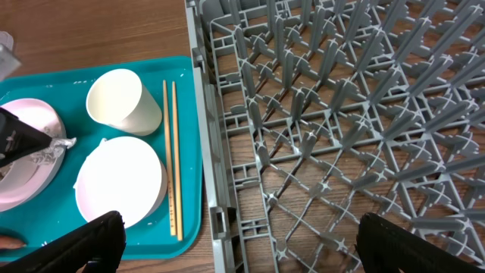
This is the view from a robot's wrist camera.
Question: Find x, y, z, in cm, such that the white cup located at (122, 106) is at the fingertip point plus (x, y, z) along the camera axes x right, y up, z backward.
Answer: (-15.3, 7.2, -22.3)

